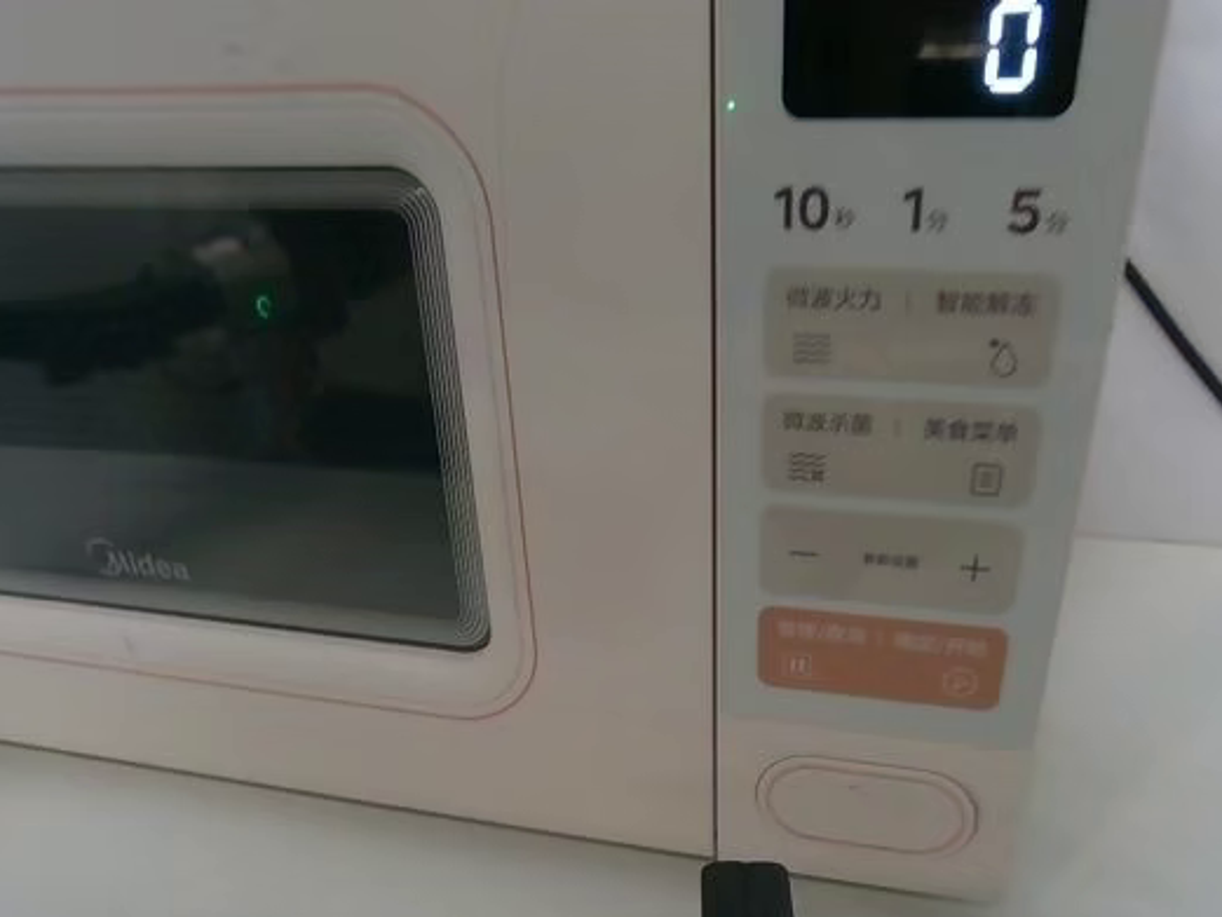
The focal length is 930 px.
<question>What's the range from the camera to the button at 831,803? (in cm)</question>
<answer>24.2 centimetres.</answer>
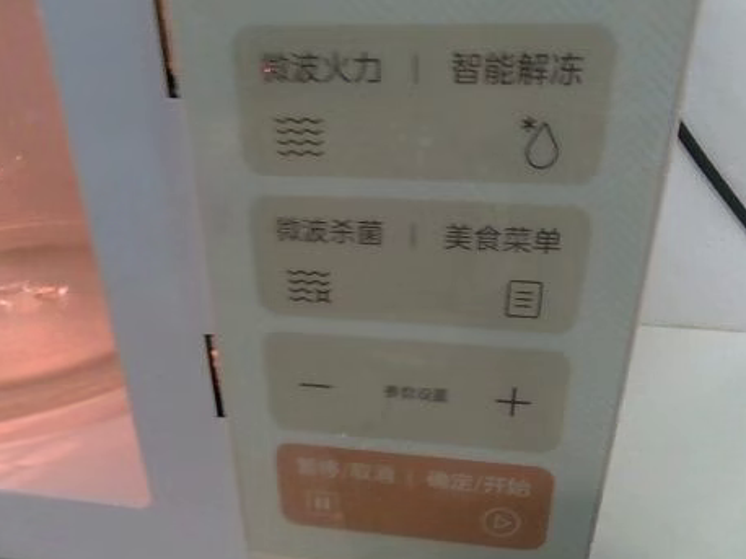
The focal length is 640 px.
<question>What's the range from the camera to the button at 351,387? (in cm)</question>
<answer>12.5 centimetres.</answer>
